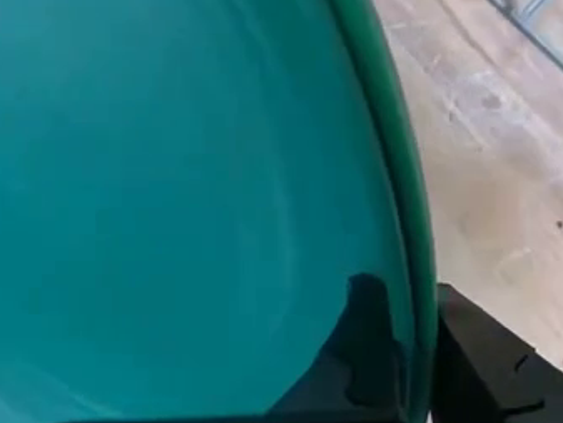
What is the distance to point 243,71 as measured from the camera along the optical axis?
107 millimetres

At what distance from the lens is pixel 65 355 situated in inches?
6.34

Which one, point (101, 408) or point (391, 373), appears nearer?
point (391, 373)

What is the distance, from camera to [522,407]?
0.056 meters

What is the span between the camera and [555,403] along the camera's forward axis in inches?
2.21

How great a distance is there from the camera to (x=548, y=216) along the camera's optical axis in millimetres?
163

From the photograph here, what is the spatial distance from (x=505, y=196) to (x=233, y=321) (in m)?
0.097

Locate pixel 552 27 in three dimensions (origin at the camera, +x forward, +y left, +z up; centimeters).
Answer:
(16.1, -8.6, 5.9)

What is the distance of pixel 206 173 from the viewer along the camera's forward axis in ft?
0.397

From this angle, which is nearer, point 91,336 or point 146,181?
point 146,181

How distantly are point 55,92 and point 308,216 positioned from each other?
6.4 cm

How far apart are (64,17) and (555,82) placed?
0.138m

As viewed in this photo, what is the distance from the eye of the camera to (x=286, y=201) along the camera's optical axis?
0.114 meters

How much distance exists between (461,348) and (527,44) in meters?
0.129

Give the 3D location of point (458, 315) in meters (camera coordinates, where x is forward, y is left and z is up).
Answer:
(0.084, -0.029, -0.017)

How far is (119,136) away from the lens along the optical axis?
0.417ft

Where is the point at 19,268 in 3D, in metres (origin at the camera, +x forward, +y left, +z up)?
(0.156, 0.069, -0.015)

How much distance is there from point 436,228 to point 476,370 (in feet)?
0.385

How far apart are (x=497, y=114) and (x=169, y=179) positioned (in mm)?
107

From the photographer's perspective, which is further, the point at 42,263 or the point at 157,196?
the point at 42,263

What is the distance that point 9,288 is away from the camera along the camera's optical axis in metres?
0.161

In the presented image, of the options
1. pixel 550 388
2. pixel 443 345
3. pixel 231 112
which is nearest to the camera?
pixel 550 388

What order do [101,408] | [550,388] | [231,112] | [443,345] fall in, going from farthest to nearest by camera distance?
[101,408] > [231,112] > [443,345] > [550,388]
